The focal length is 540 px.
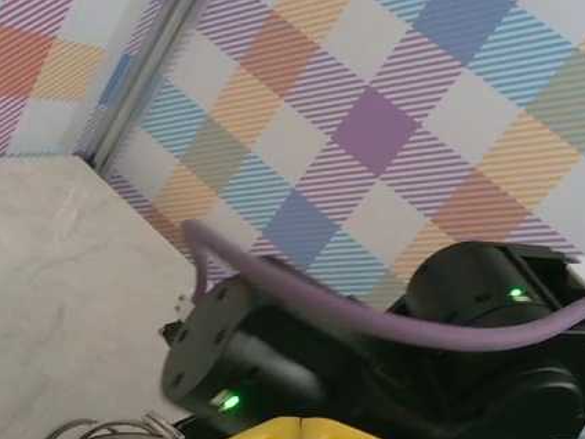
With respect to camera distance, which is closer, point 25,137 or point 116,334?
point 116,334

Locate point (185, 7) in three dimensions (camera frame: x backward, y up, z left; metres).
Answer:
(-0.786, 0.302, 0.153)

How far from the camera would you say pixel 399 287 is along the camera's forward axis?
742mm

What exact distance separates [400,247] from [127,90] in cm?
47.3

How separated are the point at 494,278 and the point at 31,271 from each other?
1.644 feet

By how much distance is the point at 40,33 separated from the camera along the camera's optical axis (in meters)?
0.66

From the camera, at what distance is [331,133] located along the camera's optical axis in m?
0.75

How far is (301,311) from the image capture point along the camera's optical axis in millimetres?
196

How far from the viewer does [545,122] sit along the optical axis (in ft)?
2.13

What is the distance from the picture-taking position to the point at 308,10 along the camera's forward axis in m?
0.74

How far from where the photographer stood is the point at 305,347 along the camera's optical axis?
0.20 m

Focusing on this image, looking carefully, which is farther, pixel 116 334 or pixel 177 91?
pixel 177 91

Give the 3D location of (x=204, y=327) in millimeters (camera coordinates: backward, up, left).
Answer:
(-217, -44, 35)

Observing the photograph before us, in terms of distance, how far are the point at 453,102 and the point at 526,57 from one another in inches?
3.83

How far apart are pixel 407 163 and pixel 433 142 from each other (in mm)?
43

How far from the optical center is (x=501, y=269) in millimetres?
228

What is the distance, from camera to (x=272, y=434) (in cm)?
8.2

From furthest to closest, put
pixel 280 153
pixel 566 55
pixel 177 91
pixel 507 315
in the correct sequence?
1. pixel 177 91
2. pixel 280 153
3. pixel 566 55
4. pixel 507 315

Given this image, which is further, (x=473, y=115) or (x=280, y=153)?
(x=280, y=153)

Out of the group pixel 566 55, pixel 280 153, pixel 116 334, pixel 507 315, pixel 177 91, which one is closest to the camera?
pixel 507 315

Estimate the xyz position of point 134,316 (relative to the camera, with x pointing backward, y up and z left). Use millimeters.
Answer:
(-608, -110, 178)

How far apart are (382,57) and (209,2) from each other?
0.27m

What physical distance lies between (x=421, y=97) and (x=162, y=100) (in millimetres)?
397
